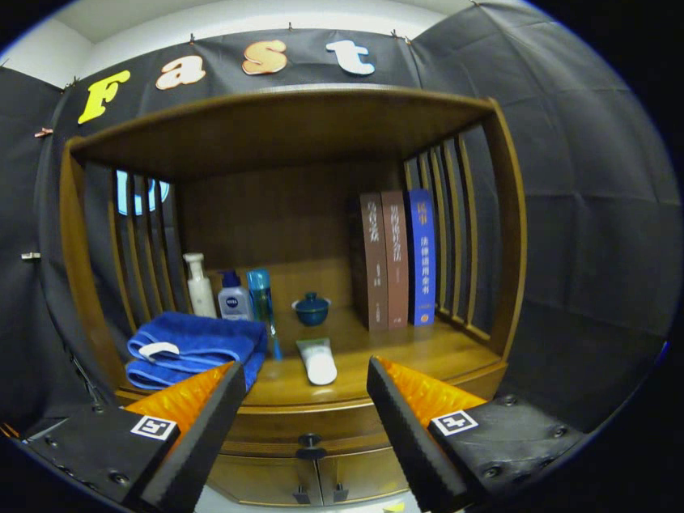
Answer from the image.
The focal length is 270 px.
Question: Given the small blue lidded cup at (312, 308) and the folded blue towel at (197, 348), return the one farther from the camera.
Answer: small blue lidded cup

Question: Given the white tube at (317, 362) and the wooden cabinet at (492, 218), return the one farther from the camera.
Answer: wooden cabinet

Question: Given the white pump bottle at (200, 286) and the spot at (118, 330), return the one farther from the camera.
Answer: spot at (118, 330)

Question: Given the white-and-blue bottle at (234, 298) and the spot at (152, 139), return the one farther from the camera.
Answer: white-and-blue bottle at (234, 298)

